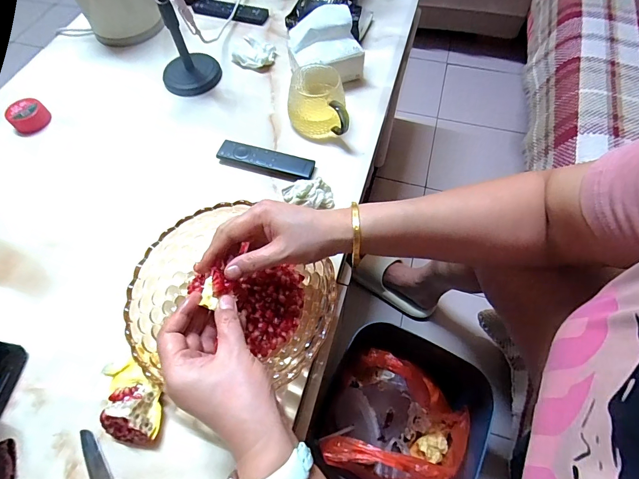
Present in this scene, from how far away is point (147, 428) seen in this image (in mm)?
375

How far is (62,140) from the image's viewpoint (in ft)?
1.987

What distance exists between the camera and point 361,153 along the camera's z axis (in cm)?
57.1

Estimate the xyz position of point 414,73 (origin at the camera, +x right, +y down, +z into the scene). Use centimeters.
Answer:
(37.0, -65.2, 134.2)

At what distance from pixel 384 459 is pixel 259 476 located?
9.95 inches

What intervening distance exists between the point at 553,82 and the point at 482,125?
1.259ft

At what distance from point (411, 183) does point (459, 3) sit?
69.0 centimetres

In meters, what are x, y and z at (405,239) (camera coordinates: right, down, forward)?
(0.086, 0.000, 0.354)

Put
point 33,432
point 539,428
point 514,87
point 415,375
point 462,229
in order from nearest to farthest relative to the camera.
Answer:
1. point 539,428
2. point 462,229
3. point 33,432
4. point 415,375
5. point 514,87

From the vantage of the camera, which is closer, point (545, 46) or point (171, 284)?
point (171, 284)

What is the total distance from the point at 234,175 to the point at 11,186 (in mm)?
364

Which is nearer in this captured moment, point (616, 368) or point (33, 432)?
point (616, 368)

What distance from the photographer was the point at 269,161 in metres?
0.548

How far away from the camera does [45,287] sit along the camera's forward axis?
474 mm

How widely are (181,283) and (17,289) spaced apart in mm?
236

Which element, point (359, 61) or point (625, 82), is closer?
point (359, 61)

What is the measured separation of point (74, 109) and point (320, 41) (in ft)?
1.559

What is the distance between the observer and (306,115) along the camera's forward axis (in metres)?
0.549

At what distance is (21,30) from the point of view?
1371 millimetres

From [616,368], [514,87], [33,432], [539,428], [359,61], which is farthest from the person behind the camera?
[514,87]

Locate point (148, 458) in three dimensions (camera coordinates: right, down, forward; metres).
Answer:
(-0.185, 0.236, 0.385)

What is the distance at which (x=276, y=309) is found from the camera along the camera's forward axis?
0.430 meters

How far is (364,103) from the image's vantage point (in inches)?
24.33
